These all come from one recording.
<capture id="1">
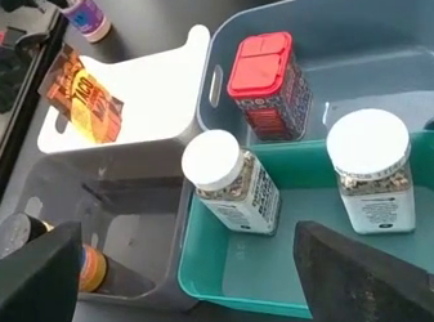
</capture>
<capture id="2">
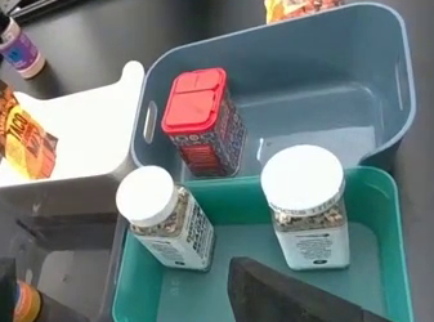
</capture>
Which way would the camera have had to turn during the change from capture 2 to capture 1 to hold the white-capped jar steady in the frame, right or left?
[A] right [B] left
A
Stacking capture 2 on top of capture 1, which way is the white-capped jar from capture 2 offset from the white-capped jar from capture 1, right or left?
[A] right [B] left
B
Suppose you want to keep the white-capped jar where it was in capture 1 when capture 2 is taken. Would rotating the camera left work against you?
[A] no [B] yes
A
